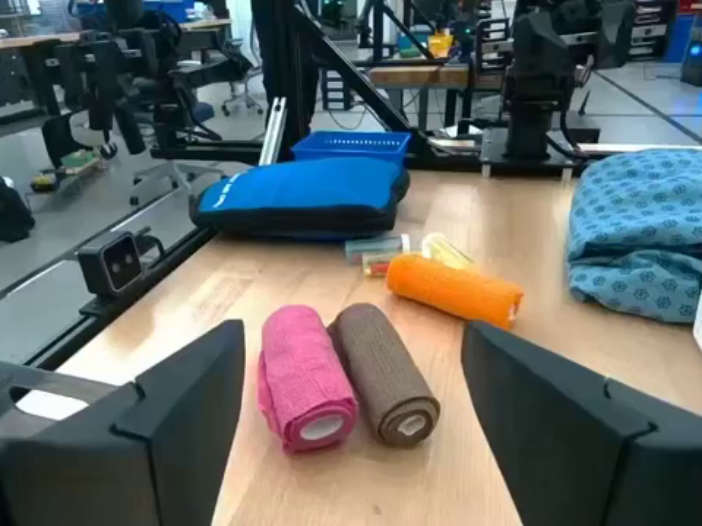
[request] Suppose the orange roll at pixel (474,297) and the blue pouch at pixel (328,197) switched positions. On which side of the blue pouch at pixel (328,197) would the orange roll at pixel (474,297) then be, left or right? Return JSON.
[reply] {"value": "left"}
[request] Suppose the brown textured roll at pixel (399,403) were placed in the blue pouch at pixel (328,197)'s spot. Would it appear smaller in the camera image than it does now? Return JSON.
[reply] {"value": "yes"}
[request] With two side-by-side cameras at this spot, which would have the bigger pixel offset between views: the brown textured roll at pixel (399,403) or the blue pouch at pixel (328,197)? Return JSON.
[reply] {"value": "the brown textured roll"}
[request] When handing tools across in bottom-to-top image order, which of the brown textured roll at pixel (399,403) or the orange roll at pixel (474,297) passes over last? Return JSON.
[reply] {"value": "the orange roll"}
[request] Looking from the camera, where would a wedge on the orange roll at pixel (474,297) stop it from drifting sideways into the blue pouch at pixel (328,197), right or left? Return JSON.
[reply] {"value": "left"}
